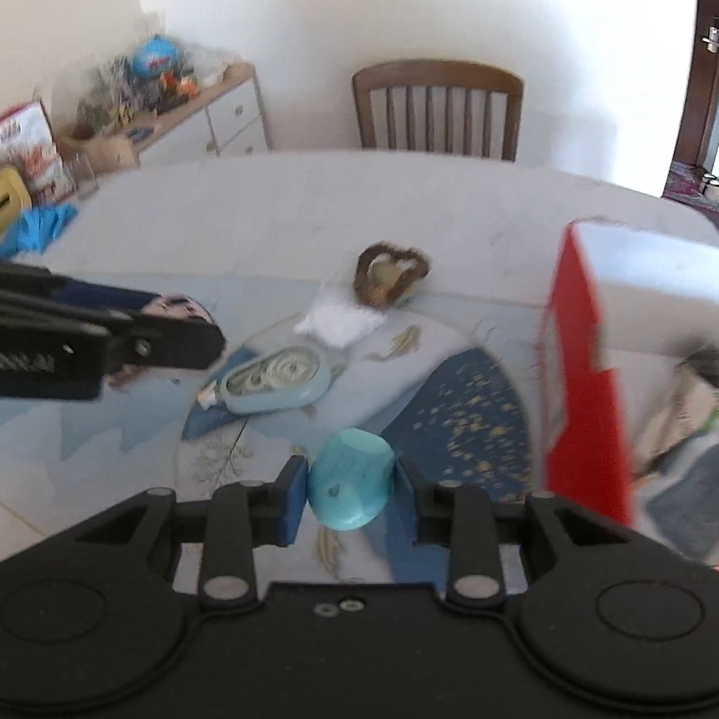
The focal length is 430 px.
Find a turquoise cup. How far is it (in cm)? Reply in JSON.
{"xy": [351, 479], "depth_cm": 13.5}
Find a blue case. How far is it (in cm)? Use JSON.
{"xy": [277, 380], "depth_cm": 30.1}
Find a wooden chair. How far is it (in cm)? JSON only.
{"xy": [437, 108], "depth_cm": 100.2}
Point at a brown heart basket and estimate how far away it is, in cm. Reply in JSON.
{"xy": [391, 271], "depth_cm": 35.9}
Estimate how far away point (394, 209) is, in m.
0.456
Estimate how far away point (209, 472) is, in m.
0.275
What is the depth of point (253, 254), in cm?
42.8
